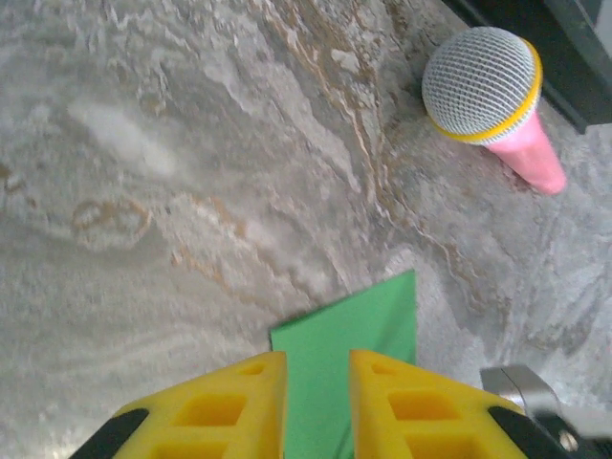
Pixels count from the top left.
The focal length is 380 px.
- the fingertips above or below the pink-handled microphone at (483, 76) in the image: below
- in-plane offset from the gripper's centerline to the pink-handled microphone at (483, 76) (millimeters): 71 to the right, 63 up
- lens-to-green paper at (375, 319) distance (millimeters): 200
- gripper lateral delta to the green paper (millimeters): 32 to the right
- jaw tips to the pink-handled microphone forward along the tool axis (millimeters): 104
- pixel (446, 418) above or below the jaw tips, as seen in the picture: below
